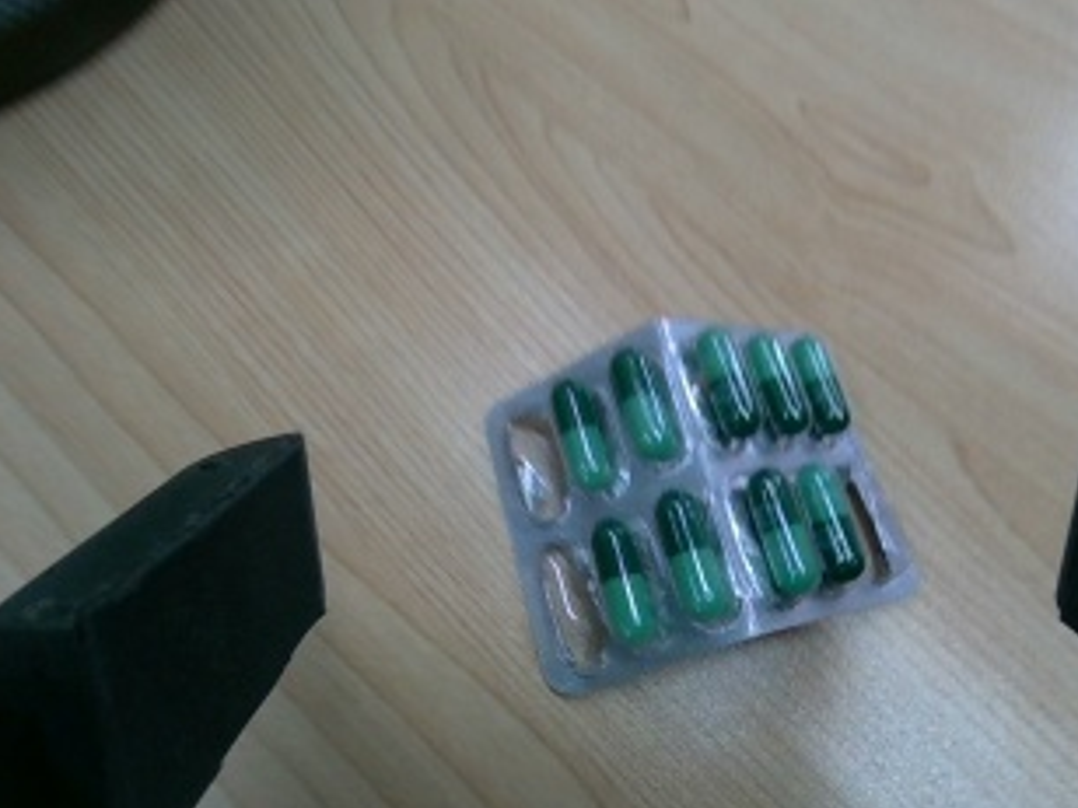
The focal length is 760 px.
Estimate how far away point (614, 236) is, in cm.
17.0
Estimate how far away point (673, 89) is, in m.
0.19
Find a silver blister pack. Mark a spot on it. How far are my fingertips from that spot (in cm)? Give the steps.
Where the fingertips would meet: pixel (678, 459), depth ≈ 11.2 cm
Silver blister pack: pixel (628, 613), depth ≈ 12.3 cm
Ahead = object depth − fingertip depth = 12.3 − 11.2 = 1.1 cm
Right of the fingertips ≈ -0.7 cm
Down from the fingertips ≈ 2.6 cm
Total distance = √(ahead² + right² + down²) = √(1.1² + (-0.7)² + 2.6²) = 2.9 cm
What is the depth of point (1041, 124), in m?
0.19
